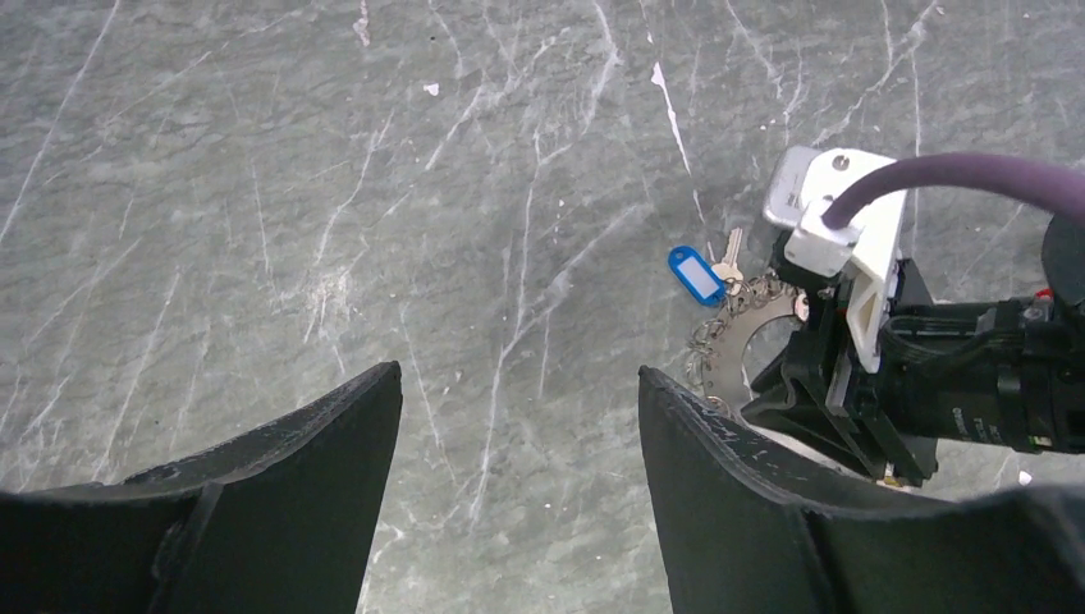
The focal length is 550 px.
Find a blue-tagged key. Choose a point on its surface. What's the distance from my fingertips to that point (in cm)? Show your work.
Where the fingertips would meet: pixel (518, 375), depth ≈ 14.9 cm
Blue-tagged key: pixel (706, 287), depth ≈ 38.9 cm
Forward = object depth - fingertip depth = 38.9 - 14.9 = 24.0 cm
Right of the fingertips ≈ 12.3 cm
Down from the fingertips ≈ -3.4 cm
Distance = √(forward² + right² + down²) = √(24.0² + 12.3² + (-3.4)²) = 27.2 cm
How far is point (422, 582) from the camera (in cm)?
33.7
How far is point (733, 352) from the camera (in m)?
0.38
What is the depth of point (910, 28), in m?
0.46
